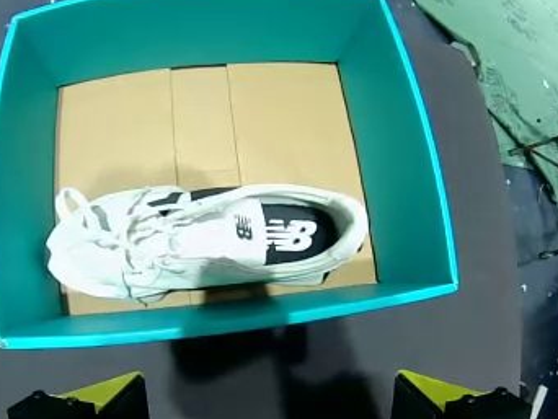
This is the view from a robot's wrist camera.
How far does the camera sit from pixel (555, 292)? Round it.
It's 143 cm away.
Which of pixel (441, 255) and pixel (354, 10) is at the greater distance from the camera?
Pixel (354, 10), I'd say.
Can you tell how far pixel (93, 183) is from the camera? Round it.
I'd say 34 cm.
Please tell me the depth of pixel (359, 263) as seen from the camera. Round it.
About 38 cm from the camera.
